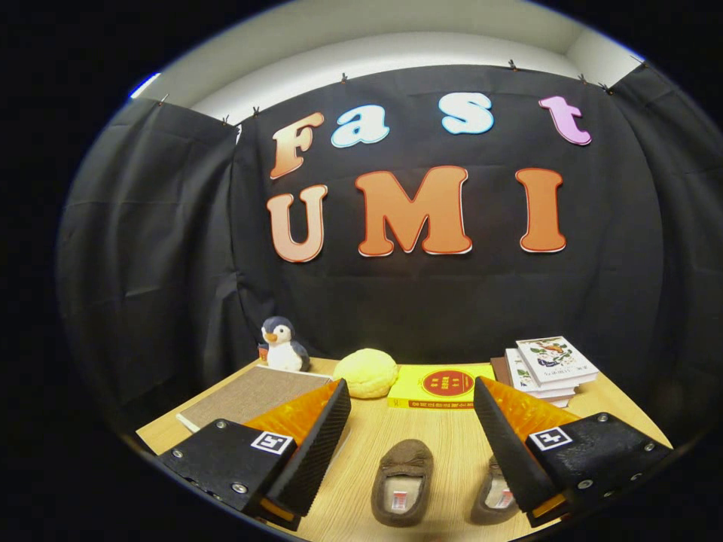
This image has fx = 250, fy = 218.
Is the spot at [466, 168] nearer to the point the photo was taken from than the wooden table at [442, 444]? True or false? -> false
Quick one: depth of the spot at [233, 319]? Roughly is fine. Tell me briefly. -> 1079 mm.
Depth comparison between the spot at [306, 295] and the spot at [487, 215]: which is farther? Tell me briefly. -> The spot at [306, 295], it's more distant.
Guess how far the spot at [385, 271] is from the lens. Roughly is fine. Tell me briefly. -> That's 792 mm.
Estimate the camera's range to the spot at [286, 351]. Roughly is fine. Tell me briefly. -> Roughly 674 mm from the viewpoint.
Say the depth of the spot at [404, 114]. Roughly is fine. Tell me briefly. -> I'd estimate 720 mm.
